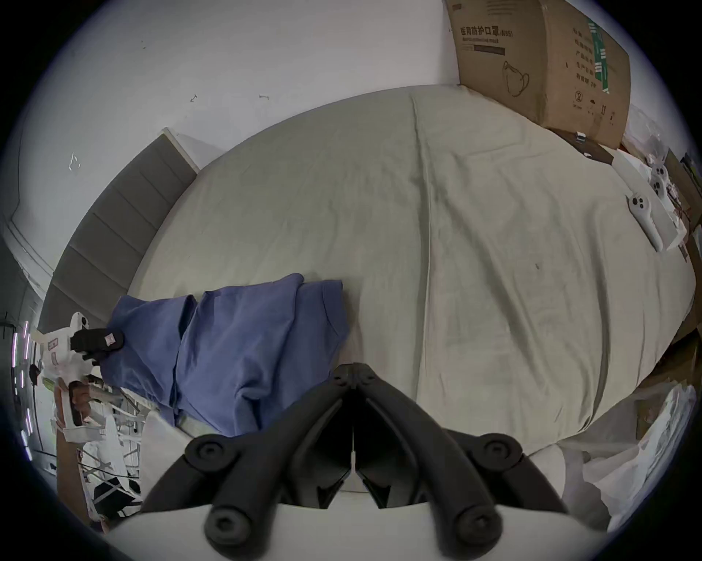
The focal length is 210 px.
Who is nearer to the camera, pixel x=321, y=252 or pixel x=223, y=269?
Pixel x=321, y=252

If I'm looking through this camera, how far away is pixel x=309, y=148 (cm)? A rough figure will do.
44 centimeters

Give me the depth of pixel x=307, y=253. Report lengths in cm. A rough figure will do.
26 centimeters

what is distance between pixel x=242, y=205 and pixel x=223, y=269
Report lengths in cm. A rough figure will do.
17 centimeters

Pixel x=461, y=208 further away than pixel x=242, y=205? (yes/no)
No

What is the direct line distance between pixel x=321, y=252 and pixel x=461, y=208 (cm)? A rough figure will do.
18 centimeters

